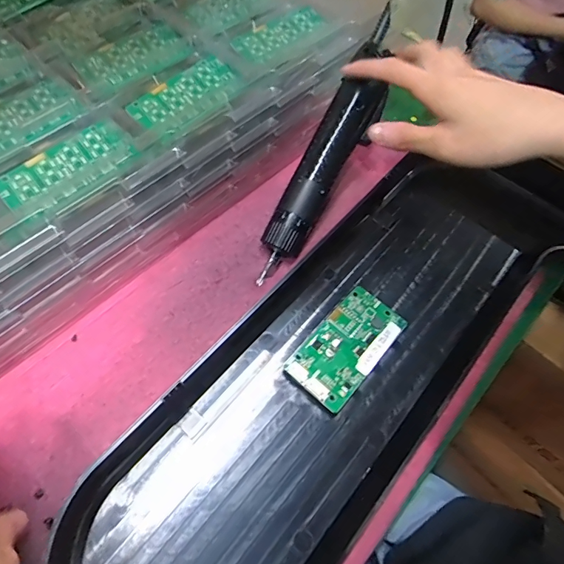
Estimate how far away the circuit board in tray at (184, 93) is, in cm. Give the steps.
Opposite edges: (142, 127), (232, 70)
Physical size parallel to the image plane ≈ 8.7 cm
Apparent size = √((232 - 142)² + (127 - 70)²) = 107 px
Focal length ≈ 440 px
Depth = focal length × physical size / apparent size = 440 × 8.7 / 107 = 35.8 cm
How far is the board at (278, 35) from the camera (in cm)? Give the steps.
Opposite edges: (239, 55), (320, 14)
Physical size parallel to the image plane ≈ 8.4 cm
Apparent size = √((320 - 239)² + (55 - 14)²) = 91 px
Depth = focal length × physical size / apparent size = 440 × 8.4 / 91 = 40.6 cm
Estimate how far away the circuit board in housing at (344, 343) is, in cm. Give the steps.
Opposite edges: (382, 303), (307, 393)
Physical size parallel to the image plane ≈ 8.8 cm
Apparent size = √((382 - 307)² + (393 - 303)²) = 117 px
Depth = focal length × physical size / apparent size = 440 × 8.8 / 117 = 33.1 cm
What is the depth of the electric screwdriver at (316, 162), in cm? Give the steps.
Opposite edges: (384, 51), (262, 283)
Physical size parallel to the image plane ≈ 22.1 cm
Apparent size = √((384 - 262)² + (283 - 51)²) = 262 px
Depth = focal length × physical size / apparent size = 440 × 22.1 / 262 = 37.1 cm
